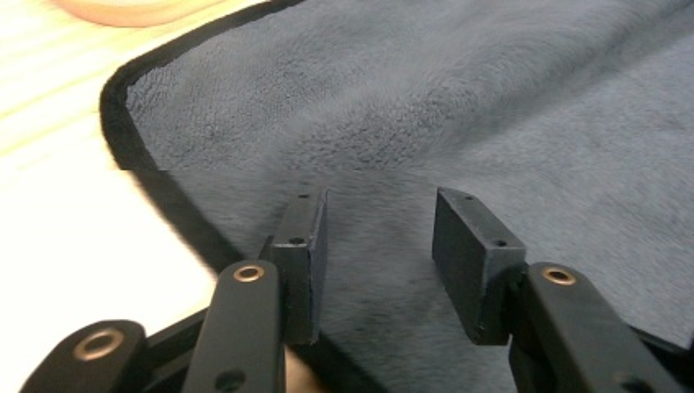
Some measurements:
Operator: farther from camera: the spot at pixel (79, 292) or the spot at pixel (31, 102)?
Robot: spot at pixel (31, 102)
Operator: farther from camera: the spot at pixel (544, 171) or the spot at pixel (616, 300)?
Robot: spot at pixel (544, 171)
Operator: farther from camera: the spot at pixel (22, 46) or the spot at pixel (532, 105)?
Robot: spot at pixel (532, 105)
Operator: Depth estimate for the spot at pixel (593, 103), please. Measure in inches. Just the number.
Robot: 7.1
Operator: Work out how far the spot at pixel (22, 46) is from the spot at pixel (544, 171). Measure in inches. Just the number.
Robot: 8.5
